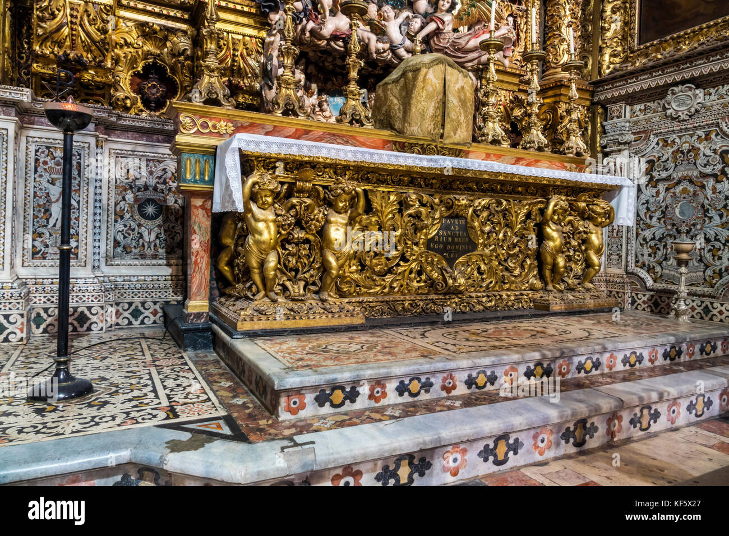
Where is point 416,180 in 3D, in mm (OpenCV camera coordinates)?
(514, -870, 4637)

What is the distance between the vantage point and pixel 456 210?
4922 millimetres

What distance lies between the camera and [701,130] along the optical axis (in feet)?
19.4

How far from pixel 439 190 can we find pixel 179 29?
3.76m

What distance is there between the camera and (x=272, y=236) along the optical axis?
152 inches

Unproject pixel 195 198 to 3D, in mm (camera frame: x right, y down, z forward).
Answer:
(-1509, -623, 4172)

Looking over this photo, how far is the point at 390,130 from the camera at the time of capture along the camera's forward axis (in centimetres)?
482

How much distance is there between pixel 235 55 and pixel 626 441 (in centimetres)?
565

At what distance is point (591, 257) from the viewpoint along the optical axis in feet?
18.8

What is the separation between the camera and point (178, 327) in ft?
14.0

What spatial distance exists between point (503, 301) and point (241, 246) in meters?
2.88

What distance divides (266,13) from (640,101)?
17.5 ft

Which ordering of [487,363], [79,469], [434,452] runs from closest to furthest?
[79,469]
[434,452]
[487,363]

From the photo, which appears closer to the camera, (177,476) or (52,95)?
(177,476)

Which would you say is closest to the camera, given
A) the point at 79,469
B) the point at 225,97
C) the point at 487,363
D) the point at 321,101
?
the point at 79,469

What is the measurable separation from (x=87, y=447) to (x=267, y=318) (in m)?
1.80

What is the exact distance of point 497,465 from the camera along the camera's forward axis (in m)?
2.59

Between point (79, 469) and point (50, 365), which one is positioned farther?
point (50, 365)

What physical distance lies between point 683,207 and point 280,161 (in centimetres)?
531

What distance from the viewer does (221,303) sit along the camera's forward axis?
4254mm

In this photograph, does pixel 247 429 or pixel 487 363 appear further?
pixel 487 363

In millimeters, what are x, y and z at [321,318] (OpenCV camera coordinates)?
(-373, 431, 4016)

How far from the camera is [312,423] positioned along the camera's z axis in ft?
8.52
